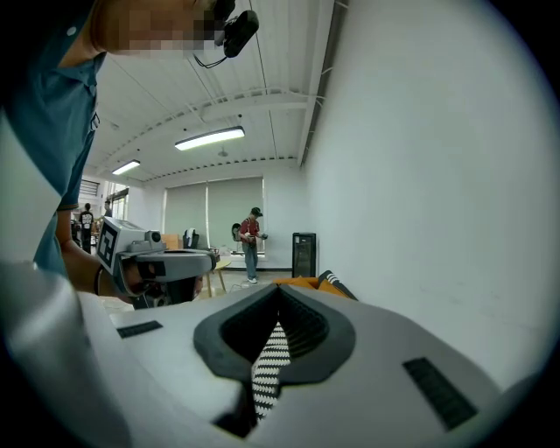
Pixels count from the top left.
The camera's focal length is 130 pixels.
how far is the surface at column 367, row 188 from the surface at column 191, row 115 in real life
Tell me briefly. My estimate is 2.18 metres.
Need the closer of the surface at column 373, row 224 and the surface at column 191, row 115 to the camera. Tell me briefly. the surface at column 373, row 224
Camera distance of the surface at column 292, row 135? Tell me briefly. About 2.05 metres from the camera.
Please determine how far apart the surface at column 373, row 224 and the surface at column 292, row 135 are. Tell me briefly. Close to 2.12 metres.
